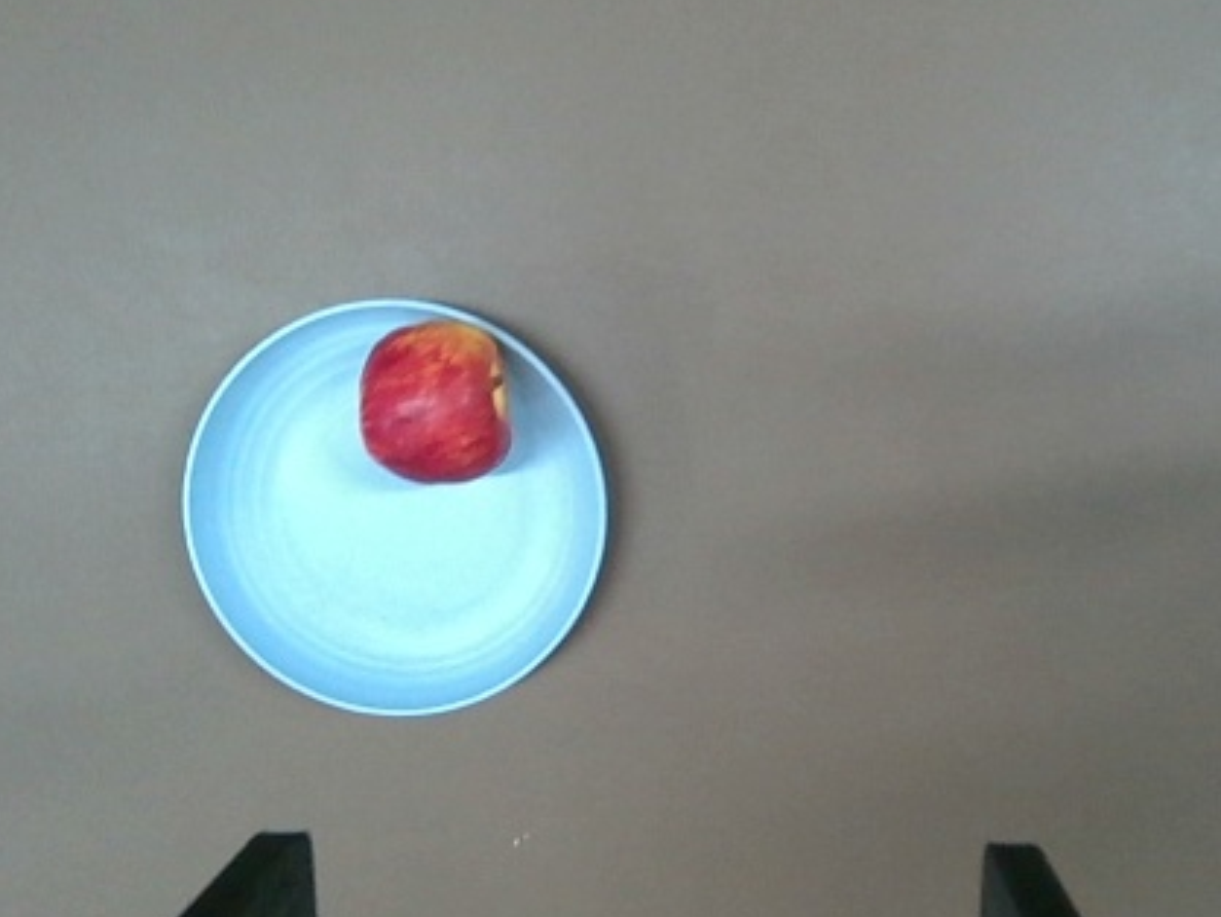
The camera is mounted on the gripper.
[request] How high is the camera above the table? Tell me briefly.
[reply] It's 0.559 meters up.
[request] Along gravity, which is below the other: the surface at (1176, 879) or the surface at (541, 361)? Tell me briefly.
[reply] The surface at (1176, 879) is lower.
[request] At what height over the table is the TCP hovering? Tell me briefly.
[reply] I'd estimate 0.403 meters.
